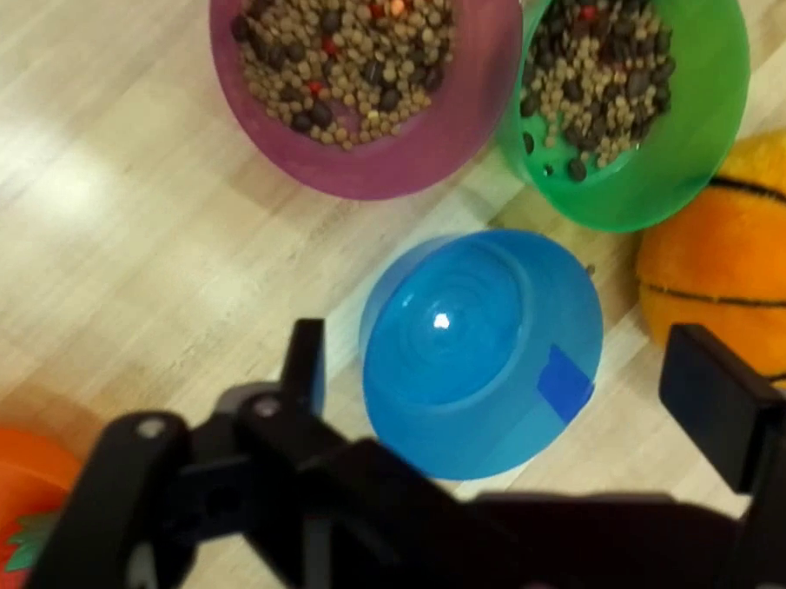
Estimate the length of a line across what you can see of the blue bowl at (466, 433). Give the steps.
Physical size ≈ 11.6 cm
Edges: (362, 357), (600, 353)
Size in the image = sqrt((600 - 362)^2 + (357 - 353)^2) = 238 px
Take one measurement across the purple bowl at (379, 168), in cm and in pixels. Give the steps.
Physical size ≈ 12.4 cm
Edges: (219, 81), (515, 81)
Size in the image = 515 - 219 = 296 px
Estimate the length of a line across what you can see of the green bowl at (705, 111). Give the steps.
Physical size ≈ 10.2 cm
Edges: (520, 66), (742, 116)
Size in the image = sqrt((742 - 520)^2 + (116 - 66)^2) = 228 px
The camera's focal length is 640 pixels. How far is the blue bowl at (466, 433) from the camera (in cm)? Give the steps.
Depth = focal length * physical size / size in the image = 640 * 11.6 / 238 = 31.2 cm
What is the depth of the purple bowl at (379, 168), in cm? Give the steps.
Depth = focal length * physical size / size in the image = 640 * 12.4 / 296 = 26.8 cm
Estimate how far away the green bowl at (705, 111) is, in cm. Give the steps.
Depth = focal length * physical size / size in the image = 640 * 10.2 / 228 = 28.6 cm
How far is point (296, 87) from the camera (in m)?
0.267
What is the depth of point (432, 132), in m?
0.280
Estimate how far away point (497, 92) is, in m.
0.275
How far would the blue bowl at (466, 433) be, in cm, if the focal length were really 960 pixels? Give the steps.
Depth = focal length * physical size / size in the image = 960 * 11.6 / 238 = 46.8 cm
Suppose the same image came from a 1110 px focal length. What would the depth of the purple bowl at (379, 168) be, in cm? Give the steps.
Depth = focal length * physical size / size in the image = 1110 * 12.4 / 296 = 46.5 cm
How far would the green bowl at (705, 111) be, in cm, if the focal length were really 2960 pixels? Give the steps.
Depth = focal length * physical size / size in the image = 2960 * 10.2 / 228 = 132.4 cm
